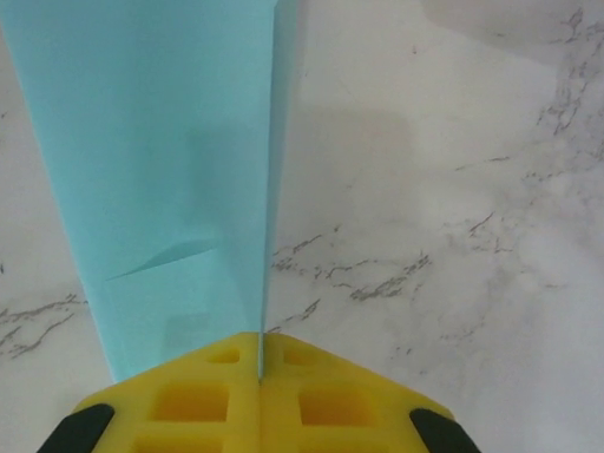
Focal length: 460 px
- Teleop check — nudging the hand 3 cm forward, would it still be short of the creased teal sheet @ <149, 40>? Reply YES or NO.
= YES
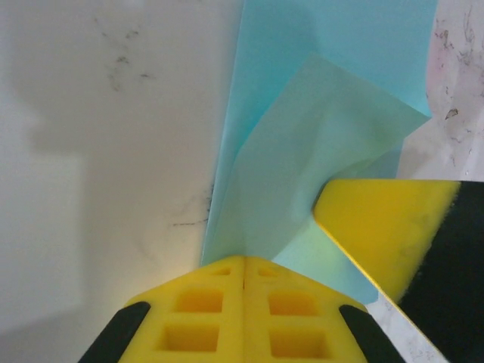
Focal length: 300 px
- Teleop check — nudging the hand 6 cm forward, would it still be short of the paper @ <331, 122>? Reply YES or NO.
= NO
